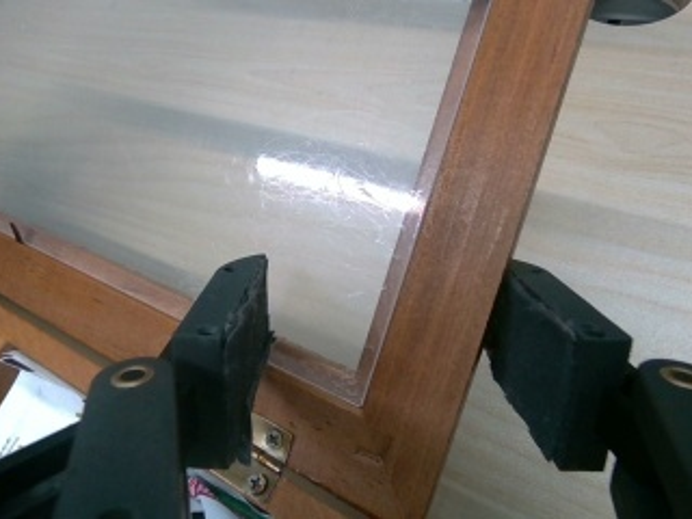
Query: How far does the camera sit from the spot at pixel 556,321? I need it in inches. Answer in JSON.
Result: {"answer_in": 2.9}
Query: How far is the spot at pixel 316,485 from where the picture was taken? I need it in inches. Answer in JSON.
Result: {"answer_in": 3.9}
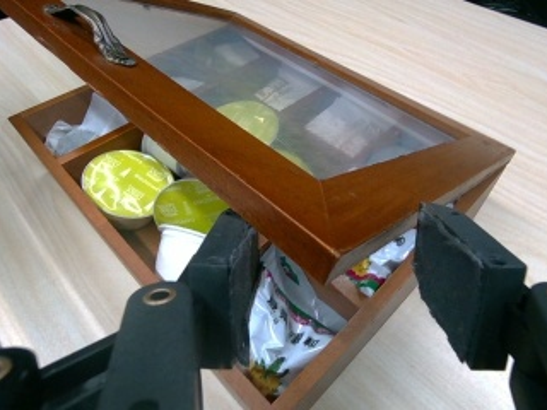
Query: How far does the camera sit from the spot at pixel 76,199? I need it in inches. Answer in JSON.
Result: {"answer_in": 8.4}
Query: How far is the spot at pixel 493,31 from where the picture was taken? I need it in inches. Answer in JSON.
Result: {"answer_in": 16.6}
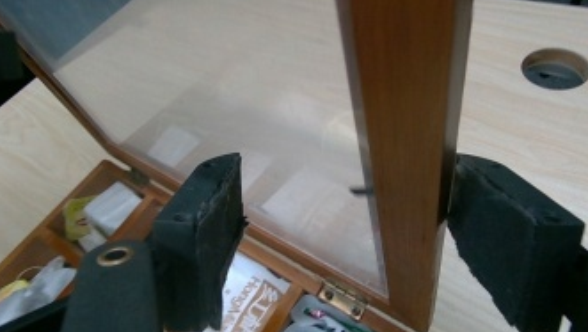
Query: How far does the camera sit from the spot at pixel 39,299? I need it in inches. Answer in JSON.
Result: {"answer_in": 10.0}
Query: How far is the spot at pixel 476,16 from where the picture was taken? I need it in inches. Answer in JSON.
Result: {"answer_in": 14.0}
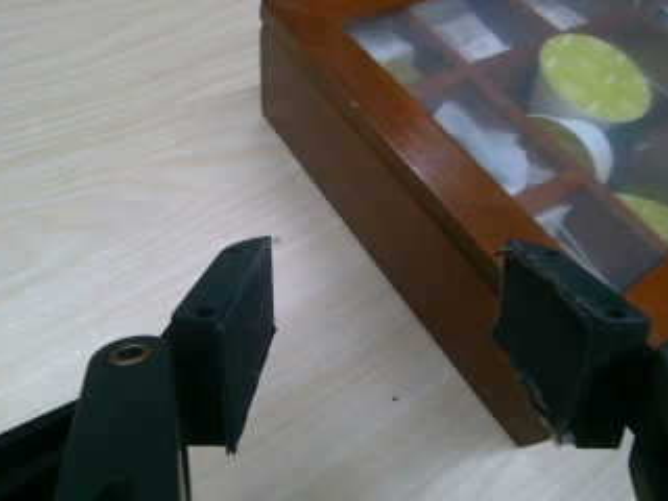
Query: How far does the camera sit from the spot at pixel 502,99? I need it in inches. Answer in JSON.
Result: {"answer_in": 7.2}
Query: How far is the spot at pixel 345,278 from where the picture was taken? I need it in inches. Answer in JSON.
Result: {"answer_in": 7.5}
